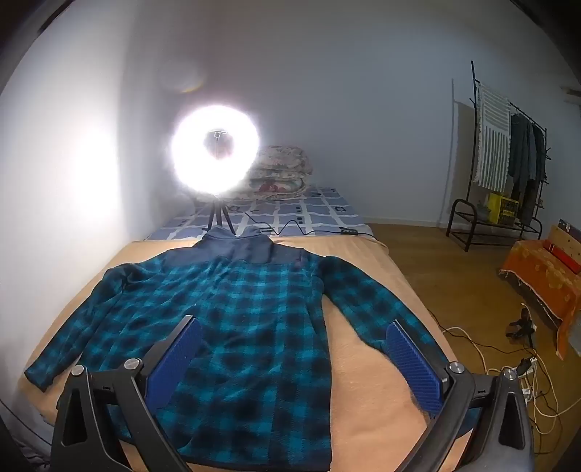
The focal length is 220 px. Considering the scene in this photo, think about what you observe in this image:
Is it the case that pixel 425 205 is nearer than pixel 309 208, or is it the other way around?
pixel 309 208

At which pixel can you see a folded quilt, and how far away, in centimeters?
(281, 173), 128.0 centimeters

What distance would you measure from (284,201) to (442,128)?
5.723 feet

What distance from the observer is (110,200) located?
0.646 metres

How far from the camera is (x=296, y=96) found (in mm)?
1506

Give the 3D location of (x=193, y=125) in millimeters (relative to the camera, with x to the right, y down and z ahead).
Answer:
(-356, -452, 671)

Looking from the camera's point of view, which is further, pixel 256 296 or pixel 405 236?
pixel 405 236

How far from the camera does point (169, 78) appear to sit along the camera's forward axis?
0.825 metres

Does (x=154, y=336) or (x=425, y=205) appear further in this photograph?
(x=425, y=205)

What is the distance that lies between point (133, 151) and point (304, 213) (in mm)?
880

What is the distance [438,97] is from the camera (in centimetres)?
139.3

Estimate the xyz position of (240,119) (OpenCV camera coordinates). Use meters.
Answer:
(-0.190, -0.489, 0.729)

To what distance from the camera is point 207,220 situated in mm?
1028

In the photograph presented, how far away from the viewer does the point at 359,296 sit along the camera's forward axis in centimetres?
48.2

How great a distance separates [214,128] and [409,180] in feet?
5.845

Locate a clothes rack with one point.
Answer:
[508, 160]

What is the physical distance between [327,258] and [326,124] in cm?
150.4

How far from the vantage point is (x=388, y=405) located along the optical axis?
0.258 m

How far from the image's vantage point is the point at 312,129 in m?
1.635

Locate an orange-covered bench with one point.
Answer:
(545,280)
